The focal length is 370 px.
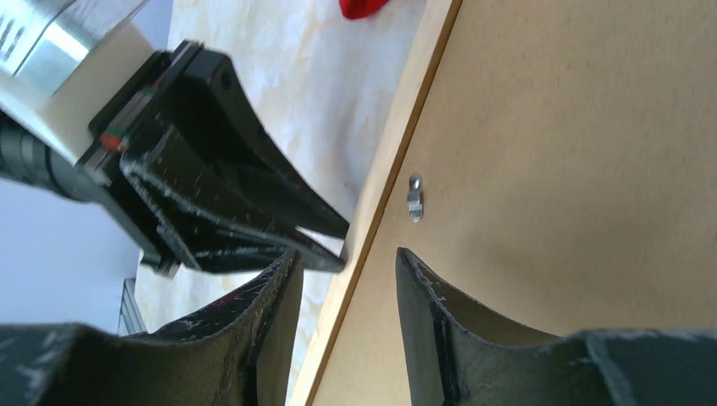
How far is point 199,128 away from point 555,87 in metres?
0.16

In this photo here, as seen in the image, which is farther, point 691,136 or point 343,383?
point 343,383

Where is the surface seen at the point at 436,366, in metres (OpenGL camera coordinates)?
(0.017, -0.034, -0.078)

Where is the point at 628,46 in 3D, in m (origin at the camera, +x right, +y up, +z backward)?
(0.095, 0.056, -0.128)

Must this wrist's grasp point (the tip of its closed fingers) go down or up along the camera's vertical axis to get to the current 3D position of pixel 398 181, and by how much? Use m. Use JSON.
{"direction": "up", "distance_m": 0.033}

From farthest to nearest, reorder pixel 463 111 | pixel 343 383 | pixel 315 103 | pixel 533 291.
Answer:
pixel 315 103 → pixel 343 383 → pixel 463 111 → pixel 533 291

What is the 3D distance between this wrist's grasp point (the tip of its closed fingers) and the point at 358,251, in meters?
0.06

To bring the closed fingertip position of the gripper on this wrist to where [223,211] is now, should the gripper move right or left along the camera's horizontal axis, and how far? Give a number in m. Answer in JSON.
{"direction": "left", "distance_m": 0.056}

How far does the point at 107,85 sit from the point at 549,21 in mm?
175

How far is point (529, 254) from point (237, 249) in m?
0.15

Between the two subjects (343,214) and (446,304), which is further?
(343,214)

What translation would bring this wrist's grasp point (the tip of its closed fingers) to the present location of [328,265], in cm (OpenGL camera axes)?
(-1.3, -1.3, -5.5)

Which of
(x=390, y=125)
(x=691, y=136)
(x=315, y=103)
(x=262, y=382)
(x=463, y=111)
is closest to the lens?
(x=262, y=382)

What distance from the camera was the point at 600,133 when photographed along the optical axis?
133mm

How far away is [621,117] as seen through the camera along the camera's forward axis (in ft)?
0.42

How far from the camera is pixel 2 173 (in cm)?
17.4

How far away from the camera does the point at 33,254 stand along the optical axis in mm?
584

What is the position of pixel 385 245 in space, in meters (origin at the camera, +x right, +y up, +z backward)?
(0.015, -0.022, -0.202)

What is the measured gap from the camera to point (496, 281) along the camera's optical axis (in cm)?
15.8

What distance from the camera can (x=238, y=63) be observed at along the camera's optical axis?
0.36 metres

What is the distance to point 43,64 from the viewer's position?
4.64 inches

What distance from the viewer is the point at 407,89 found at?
7.30 inches

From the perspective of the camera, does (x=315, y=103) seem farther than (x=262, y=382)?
Yes

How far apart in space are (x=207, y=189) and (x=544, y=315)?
14.8 cm

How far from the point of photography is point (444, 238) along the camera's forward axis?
17.7cm

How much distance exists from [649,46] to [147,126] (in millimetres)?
183

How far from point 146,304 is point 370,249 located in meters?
0.55
